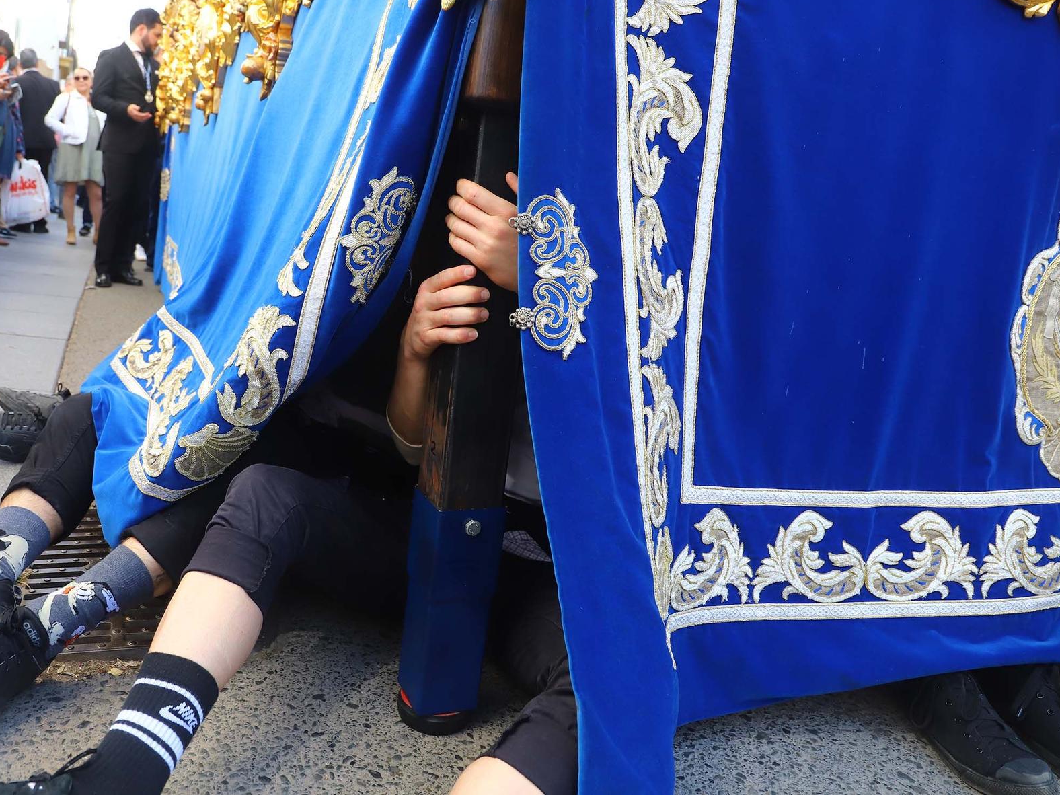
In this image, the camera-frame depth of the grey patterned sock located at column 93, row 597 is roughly 123.2 centimeters.
